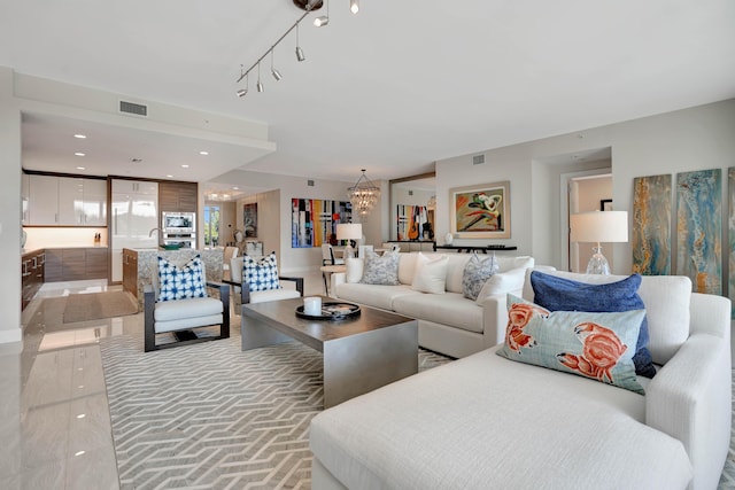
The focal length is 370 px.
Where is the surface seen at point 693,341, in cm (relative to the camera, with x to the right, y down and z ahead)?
(141, 42, 160)

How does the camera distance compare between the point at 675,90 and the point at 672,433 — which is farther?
the point at 675,90

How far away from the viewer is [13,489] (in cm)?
161

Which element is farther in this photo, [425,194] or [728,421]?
[425,194]

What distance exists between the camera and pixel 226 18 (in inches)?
108

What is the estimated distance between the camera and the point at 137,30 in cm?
288

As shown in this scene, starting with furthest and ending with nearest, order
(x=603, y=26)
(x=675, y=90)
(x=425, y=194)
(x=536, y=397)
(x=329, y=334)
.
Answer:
(x=425, y=194) > (x=675, y=90) > (x=603, y=26) > (x=329, y=334) > (x=536, y=397)

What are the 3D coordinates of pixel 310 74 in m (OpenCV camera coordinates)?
(-0.57, -1.71, 3.68)

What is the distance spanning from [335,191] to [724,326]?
970 cm

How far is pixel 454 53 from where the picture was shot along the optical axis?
3.29 meters

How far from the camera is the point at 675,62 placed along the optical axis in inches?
138

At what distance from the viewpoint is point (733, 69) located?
145 inches

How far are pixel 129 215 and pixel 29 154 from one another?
89.5 inches

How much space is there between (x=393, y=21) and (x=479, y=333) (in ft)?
8.30

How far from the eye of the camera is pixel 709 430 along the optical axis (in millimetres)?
1283

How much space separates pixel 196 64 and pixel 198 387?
286 centimetres

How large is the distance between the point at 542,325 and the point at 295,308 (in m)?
2.17

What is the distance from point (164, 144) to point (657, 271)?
689 cm

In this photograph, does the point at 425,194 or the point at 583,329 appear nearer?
the point at 583,329

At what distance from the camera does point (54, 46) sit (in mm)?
3145

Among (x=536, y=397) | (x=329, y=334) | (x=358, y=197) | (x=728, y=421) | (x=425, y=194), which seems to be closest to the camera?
(x=536, y=397)

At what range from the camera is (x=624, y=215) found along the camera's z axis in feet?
9.86

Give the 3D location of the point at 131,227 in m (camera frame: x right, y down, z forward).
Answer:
(-5.21, -0.38, 8.13)
